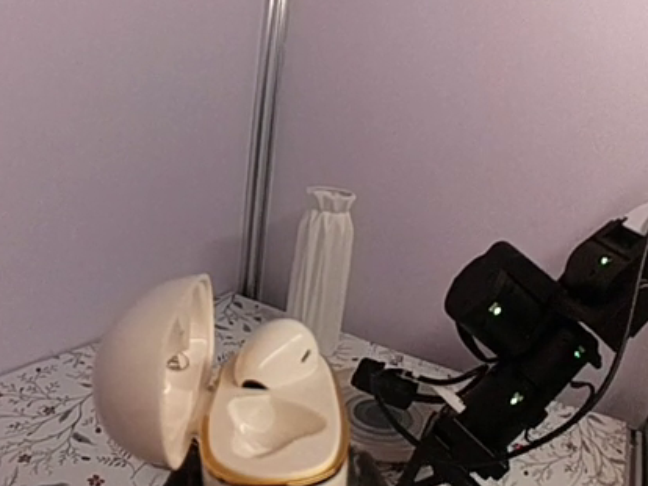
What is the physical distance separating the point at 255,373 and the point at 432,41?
769 mm

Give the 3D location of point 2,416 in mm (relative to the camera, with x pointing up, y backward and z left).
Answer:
(-201, -500, 353)

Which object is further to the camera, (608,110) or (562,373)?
(608,110)

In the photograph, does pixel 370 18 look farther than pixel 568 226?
Yes

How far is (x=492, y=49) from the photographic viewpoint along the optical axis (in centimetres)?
71.8

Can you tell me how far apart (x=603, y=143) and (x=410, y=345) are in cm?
43.7

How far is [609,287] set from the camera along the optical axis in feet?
1.15

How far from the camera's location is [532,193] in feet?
2.40

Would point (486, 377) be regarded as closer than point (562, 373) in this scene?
No

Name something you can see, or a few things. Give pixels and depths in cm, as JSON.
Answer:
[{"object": "white charging case", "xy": [271, 463], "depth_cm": 6.9}]

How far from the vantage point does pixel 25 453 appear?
457 millimetres

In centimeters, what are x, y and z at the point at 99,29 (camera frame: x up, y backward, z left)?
(26.5, -58.6, 27.8)

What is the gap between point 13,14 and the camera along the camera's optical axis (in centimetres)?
47.8

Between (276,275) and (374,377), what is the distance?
0.58 metres

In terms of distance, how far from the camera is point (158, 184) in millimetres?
751

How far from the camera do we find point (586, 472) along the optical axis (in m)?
0.55

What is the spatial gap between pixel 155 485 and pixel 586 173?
0.66m

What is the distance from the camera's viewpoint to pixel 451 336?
83.4 cm
